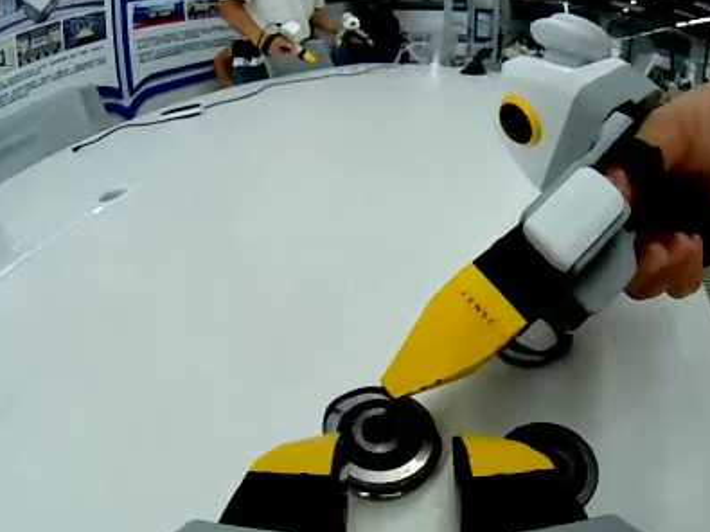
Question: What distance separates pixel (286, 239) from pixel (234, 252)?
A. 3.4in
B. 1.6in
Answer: B. 1.6in

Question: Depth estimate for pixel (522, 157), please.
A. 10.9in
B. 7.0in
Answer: B. 7.0in

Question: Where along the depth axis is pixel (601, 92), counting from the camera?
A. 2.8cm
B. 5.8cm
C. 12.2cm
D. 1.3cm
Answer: C. 12.2cm

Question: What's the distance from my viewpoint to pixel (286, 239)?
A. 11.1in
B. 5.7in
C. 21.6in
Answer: A. 11.1in

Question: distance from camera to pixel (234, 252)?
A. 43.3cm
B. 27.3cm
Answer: B. 27.3cm

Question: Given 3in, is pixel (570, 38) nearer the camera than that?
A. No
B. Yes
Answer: A. No

